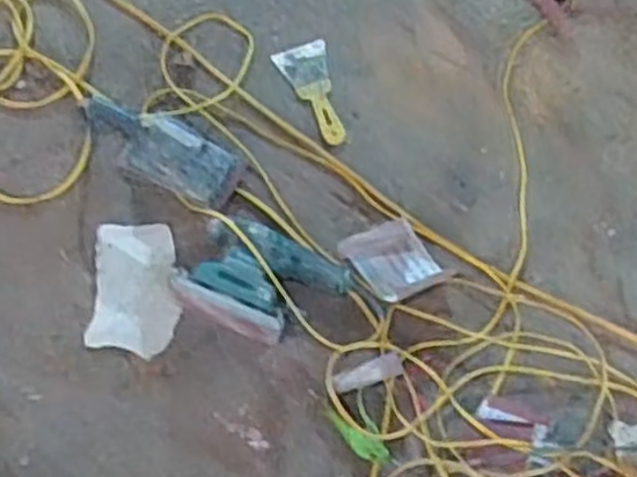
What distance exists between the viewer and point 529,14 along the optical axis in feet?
4.74

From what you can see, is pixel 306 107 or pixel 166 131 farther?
pixel 306 107

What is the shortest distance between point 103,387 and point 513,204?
725 mm

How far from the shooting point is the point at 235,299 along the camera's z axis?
4.002ft

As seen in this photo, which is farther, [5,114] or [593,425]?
[5,114]

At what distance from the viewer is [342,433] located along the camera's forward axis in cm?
123.1

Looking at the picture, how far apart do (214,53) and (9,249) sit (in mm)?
485

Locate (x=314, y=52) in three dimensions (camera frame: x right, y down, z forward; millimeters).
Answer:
(-7, -325, 1432)

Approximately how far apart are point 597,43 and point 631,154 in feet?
0.68

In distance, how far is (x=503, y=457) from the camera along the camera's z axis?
3.855ft

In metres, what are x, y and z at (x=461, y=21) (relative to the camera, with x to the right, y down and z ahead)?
(0.254, -0.385, 1.452)

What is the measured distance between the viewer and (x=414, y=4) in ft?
4.74

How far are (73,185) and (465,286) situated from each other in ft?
2.19

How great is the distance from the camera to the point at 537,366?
124.0cm

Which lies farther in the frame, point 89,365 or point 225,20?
point 225,20

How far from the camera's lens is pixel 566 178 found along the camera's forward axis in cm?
135.8

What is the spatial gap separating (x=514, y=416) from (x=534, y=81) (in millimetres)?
582

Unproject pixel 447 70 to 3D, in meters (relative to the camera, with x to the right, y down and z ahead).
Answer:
(0.223, -0.291, 1.412)

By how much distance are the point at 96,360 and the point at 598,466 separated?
0.78 meters

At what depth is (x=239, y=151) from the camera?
54.78 inches

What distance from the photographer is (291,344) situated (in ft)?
4.14
